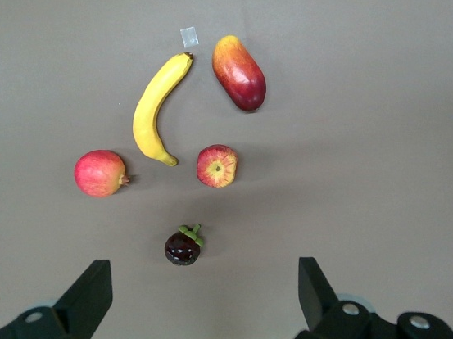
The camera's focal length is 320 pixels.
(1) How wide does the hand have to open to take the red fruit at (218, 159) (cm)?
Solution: 6
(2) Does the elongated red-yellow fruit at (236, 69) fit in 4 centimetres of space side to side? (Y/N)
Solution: N.
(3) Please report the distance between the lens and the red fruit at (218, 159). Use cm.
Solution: 50
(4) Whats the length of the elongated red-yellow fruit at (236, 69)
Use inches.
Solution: 5
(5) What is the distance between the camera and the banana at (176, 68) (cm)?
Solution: 50
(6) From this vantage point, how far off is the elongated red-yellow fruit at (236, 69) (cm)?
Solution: 48
